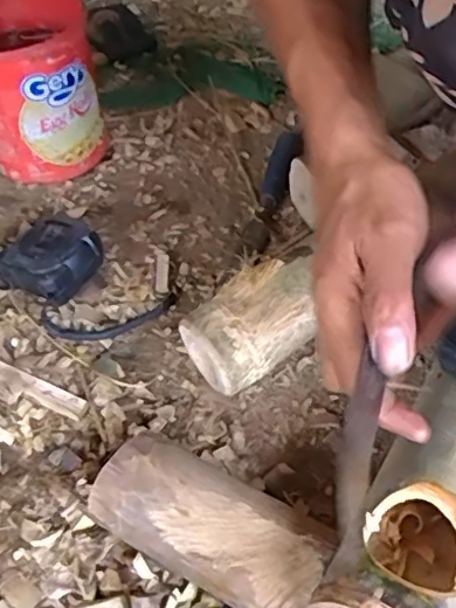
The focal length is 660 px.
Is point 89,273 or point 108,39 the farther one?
point 108,39

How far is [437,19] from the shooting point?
21.8cm

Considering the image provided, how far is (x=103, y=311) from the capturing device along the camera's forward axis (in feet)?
1.916

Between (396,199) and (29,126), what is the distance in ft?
1.494

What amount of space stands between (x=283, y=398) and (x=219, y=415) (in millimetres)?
54

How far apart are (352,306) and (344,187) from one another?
5.8cm

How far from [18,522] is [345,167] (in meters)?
0.335

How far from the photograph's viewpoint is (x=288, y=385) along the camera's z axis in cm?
52.9

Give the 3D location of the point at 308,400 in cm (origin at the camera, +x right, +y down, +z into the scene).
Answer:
(6.3, 7.5, 51.6)

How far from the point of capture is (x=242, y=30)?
89.2 centimetres

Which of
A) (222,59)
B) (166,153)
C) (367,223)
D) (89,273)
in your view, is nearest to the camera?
(367,223)

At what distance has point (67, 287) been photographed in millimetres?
566

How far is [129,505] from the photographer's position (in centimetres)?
42.3

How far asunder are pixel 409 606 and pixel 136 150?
55.9cm

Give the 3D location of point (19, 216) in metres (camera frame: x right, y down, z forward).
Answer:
(-0.211, -0.089, 0.664)

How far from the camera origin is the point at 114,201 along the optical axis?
2.257ft

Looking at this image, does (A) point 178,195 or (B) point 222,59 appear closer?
(A) point 178,195

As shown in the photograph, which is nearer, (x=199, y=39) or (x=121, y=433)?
(x=121, y=433)

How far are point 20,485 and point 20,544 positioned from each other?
4.5cm

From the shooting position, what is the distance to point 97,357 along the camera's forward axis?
1.807 feet

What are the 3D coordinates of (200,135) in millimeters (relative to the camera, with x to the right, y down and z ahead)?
(-32, -198, 757)

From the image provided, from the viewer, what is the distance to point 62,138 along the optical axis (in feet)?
2.171

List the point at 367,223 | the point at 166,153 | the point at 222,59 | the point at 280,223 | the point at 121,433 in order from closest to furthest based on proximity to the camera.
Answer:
the point at 367,223
the point at 121,433
the point at 280,223
the point at 166,153
the point at 222,59
